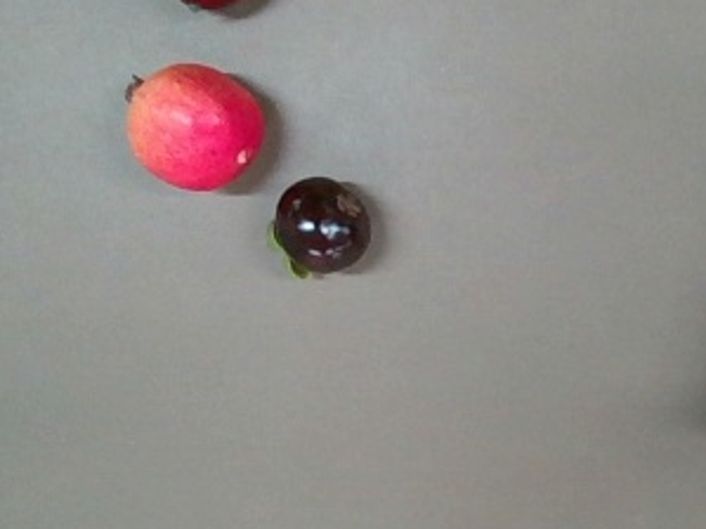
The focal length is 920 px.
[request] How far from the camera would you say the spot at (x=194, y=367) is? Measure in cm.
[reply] 65.3
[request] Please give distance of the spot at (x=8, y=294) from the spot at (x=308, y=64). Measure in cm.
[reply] 26.4
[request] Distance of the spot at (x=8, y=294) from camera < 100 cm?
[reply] yes
